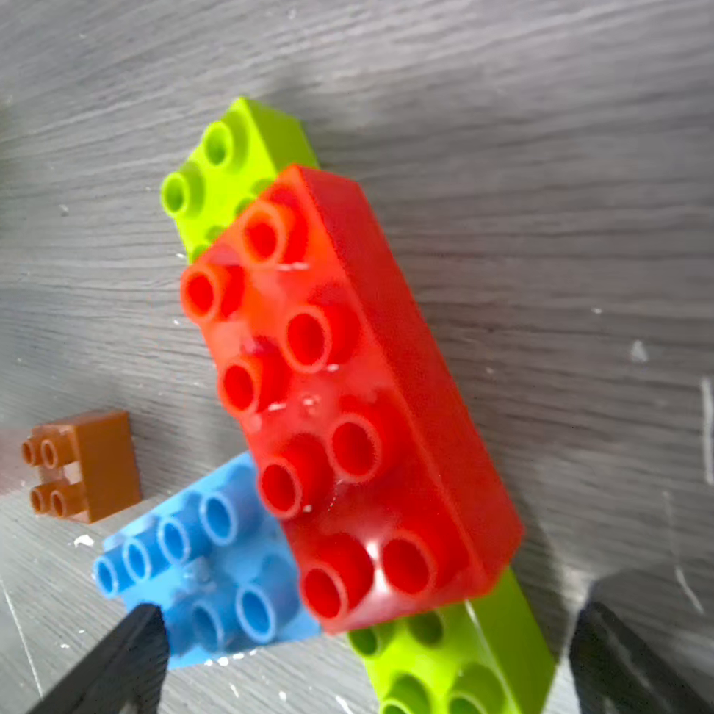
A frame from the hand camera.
> On a mirror-reversed display of this view, which side of the blue brick @ [200, 559] would the top red brick @ [381, 489] show up on, right or left?
left
> A tight bounding box around the blue brick @ [200, 559] must grow to also include the top red brick @ [381, 489]. Which side edge has to be pushed outward, the left or right one?
right
